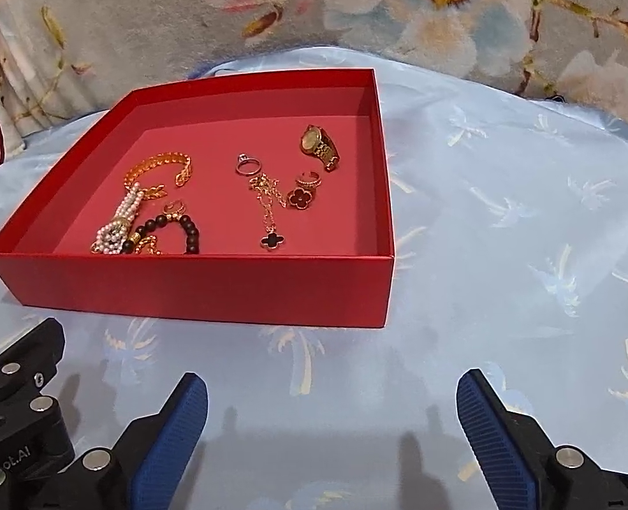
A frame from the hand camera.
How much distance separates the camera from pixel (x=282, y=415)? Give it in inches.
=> Roughly 6.1 inches from the viewpoint.
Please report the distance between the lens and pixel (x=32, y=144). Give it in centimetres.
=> About 44.4 centimetres from the camera.
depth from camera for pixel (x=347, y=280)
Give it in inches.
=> The depth is 6.6 inches.
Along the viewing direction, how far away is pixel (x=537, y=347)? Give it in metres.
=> Pixel (x=537, y=347) sits about 0.172 metres away.
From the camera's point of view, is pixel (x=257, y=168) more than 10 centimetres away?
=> Yes.
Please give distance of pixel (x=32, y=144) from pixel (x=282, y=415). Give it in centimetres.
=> approx 53.8 centimetres
